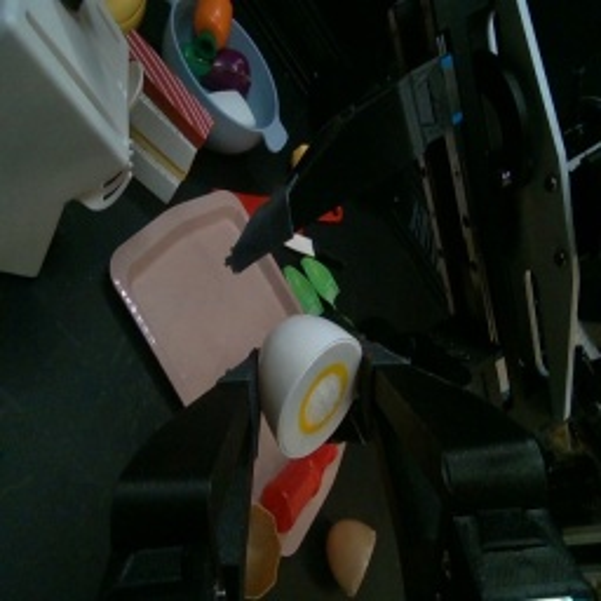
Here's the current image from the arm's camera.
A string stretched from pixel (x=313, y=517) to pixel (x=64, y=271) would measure 21.6 cm.
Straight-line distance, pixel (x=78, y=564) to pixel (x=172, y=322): 12.0 cm.
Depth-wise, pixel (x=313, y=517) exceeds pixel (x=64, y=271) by 5.9 cm.
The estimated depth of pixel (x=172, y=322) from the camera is 26.3 cm.
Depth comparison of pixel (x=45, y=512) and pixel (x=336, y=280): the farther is pixel (x=336, y=280).
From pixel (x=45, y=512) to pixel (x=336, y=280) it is 31.7 cm.
